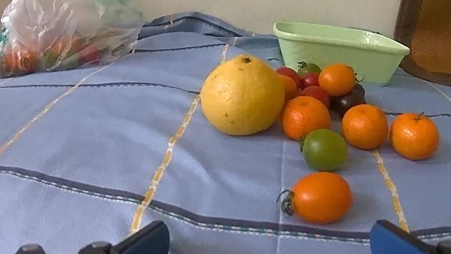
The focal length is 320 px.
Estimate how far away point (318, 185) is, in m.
0.17
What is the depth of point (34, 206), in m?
0.16
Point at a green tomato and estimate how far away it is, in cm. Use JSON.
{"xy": [324, 150], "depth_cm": 21.4}
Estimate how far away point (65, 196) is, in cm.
17.5
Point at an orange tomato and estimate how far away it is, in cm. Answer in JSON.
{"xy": [321, 196], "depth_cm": 17.2}
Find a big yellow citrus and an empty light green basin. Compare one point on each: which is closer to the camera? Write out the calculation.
Big yellow citrus: pixel (242, 96), depth ≈ 23.0 cm
Empty light green basin: pixel (339, 49), depth ≈ 35.9 cm
Comparison: 23.0 < 35.9
Closer to the camera: big yellow citrus
